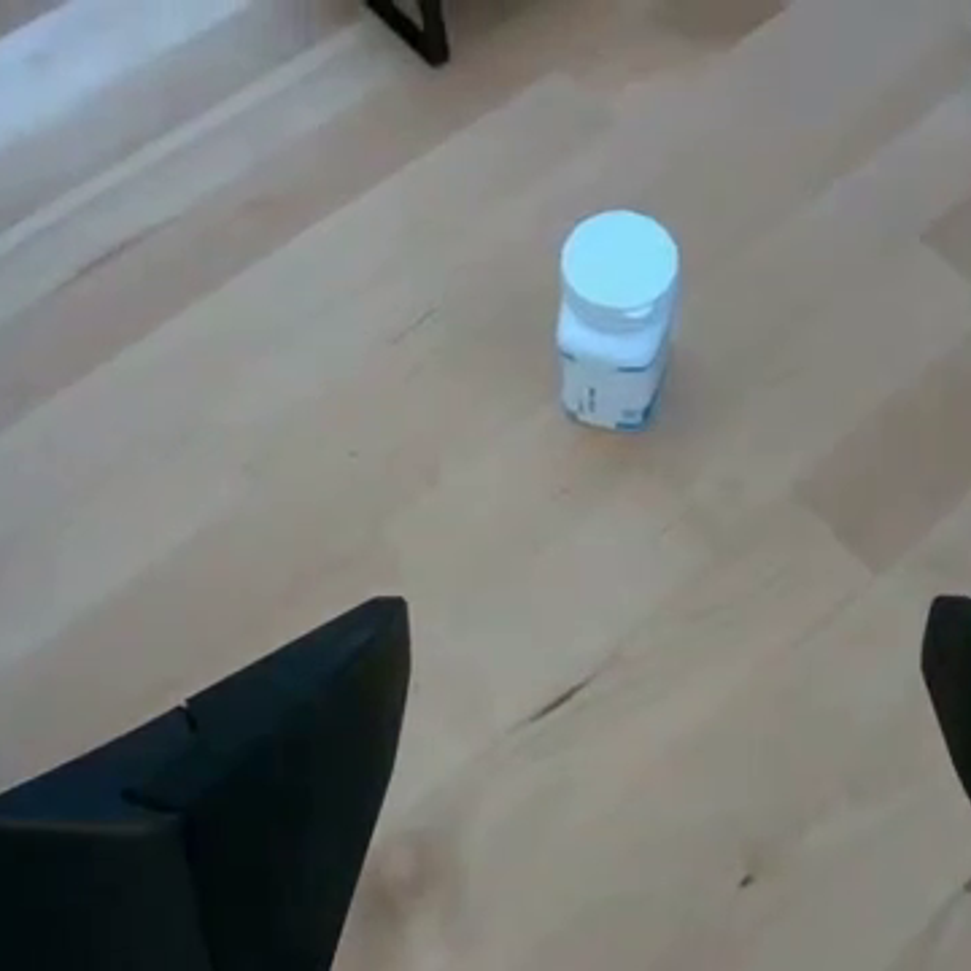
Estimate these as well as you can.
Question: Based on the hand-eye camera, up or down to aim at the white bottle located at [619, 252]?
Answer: up

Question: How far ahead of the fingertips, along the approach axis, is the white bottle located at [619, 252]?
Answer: ~209 millimeters

